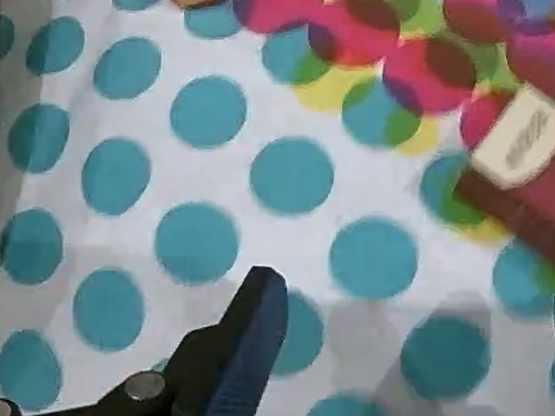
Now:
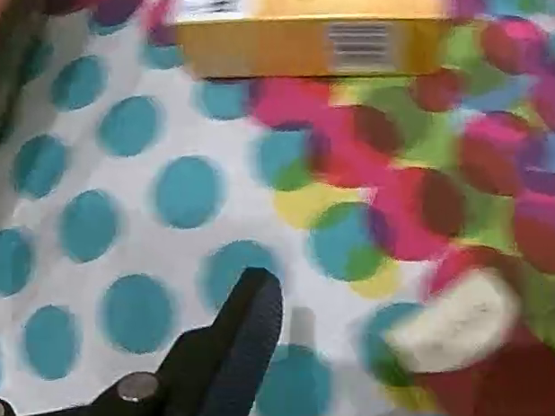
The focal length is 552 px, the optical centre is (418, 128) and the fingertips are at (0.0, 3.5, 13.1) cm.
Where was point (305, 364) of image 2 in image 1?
[382, 231]
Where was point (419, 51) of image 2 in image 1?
out of view
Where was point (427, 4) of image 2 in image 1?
out of view
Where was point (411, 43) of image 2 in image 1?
out of view
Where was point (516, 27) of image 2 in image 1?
out of view
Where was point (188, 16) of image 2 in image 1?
out of view
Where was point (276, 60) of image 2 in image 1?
out of view
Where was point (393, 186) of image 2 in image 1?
[404, 56]
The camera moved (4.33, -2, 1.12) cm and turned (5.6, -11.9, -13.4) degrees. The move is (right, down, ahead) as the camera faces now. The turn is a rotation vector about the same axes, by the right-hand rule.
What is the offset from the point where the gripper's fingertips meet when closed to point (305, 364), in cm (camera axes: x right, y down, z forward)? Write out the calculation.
Match in image 1: (382, 231)
Lens distortion: large, but it has little effect on this depth
Without the rotation = (382, 231) rotated by (-5.6, 11.9, 13.4) degrees = (467, 290)
Shift in x = 467 − 305 = 162 px
Pixels from centre = 467 − 418 = 49 px
Depth = (focal length × move right − pixels from centre × move ahead) / shift = (552 × 4.33 − 49 × 1.12) / 162 = (2390.16 − 54.88) / 162 = 2335.28 / 162 = 14.4 cm
Right of the camera ≈ -3.2 cm
Down from the camera ≈ 6.7 cm
Offset = (right, down, depth) − fingertips = (-3.2, 6.7, 14.4) − (0.0, 3.5, 13.1) = (-3.2, 3.2, 1.3) cm
Would the fingertips close on that exact spot? no
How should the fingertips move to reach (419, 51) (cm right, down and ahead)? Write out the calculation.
Match in image 1: out of view, so can't triangulate
Estimated depth ≈ 17.4 cm
Right of the camera = (x − centre x) × depth / focal length = (419 − 418) × 17.4 / 552 = 0.0 cm
Down from the camera = (y − centre y) × depth / focal length = (51 − 128) × 17.4 / 552 = -2.4 cm
Offset = (right, down, depth) − fingertips = (0.0, -2.4, 17.4) − (0.0, 3.5, 13.1) = (0.0, -5.9, 4.3) cm
Would the fingertips close on that exact spot? no
